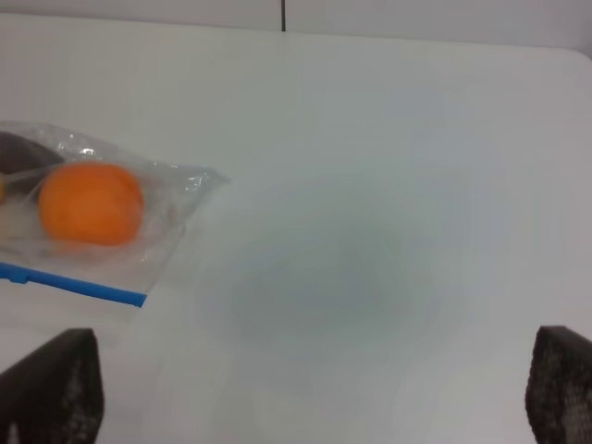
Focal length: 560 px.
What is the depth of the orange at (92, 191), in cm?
45.8
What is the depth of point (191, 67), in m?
0.650
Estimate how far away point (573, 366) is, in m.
0.101
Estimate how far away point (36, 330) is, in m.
0.429
